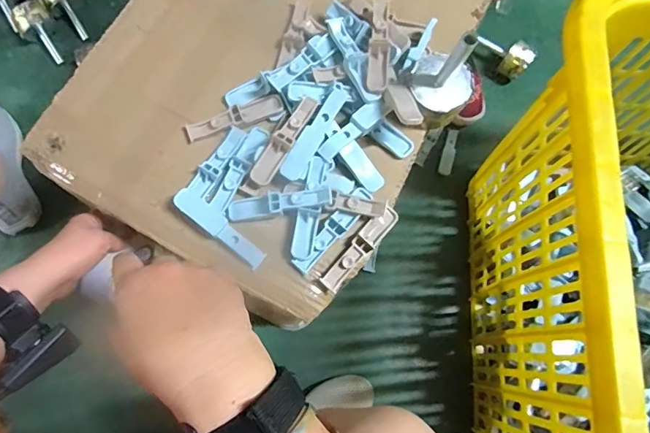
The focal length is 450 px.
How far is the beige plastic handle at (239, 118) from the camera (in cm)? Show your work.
Edge pixels: (184, 133), (282, 103)
True size: about 10.4 cm
Size in pixels = sqrt((282 - 184)^2 + (133 - 103)^2) = 102 px
Distance = focal length * true size / size in pixels = 450 * 10.4 / 102 = 45.9 cm
